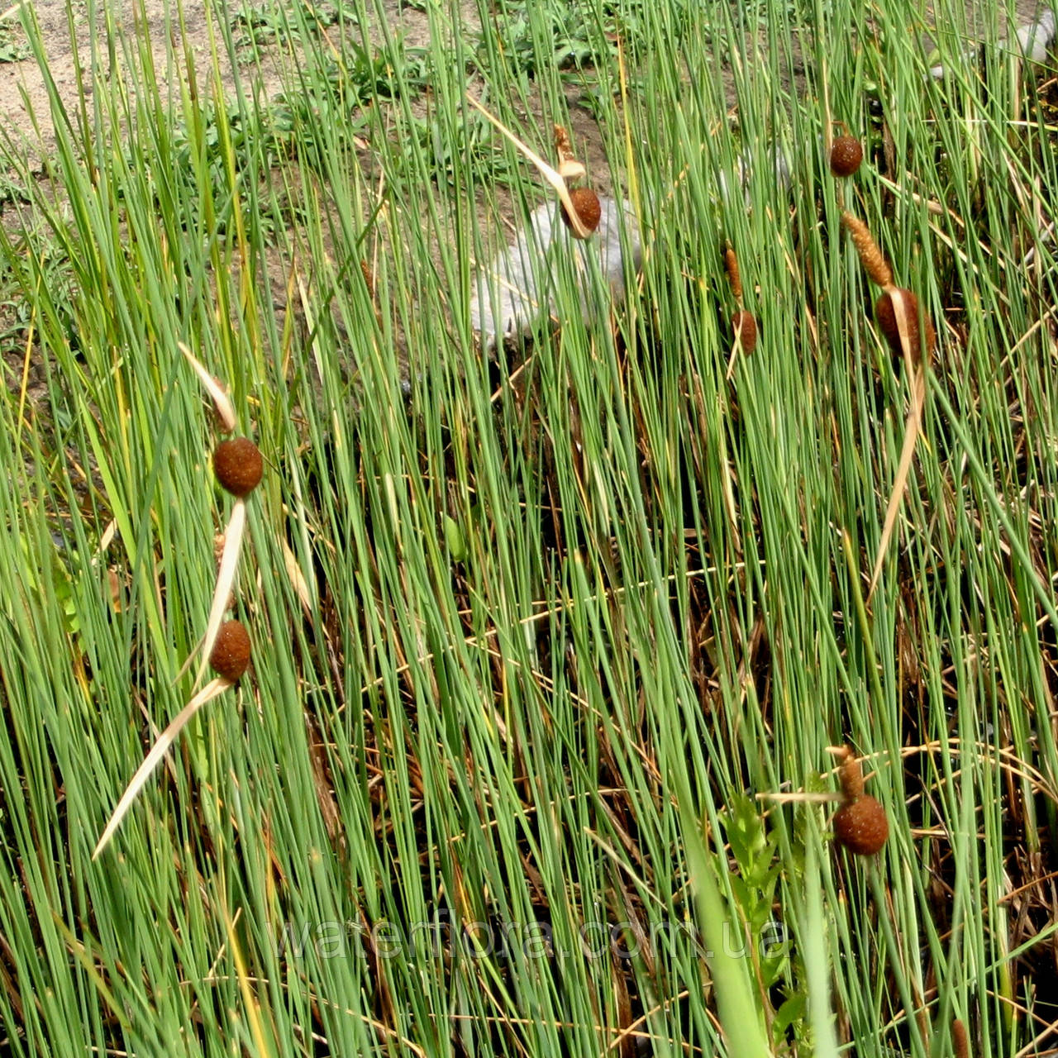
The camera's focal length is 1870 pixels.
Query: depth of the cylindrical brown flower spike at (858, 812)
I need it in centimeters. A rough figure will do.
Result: 64
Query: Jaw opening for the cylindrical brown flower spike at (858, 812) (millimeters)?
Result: 17
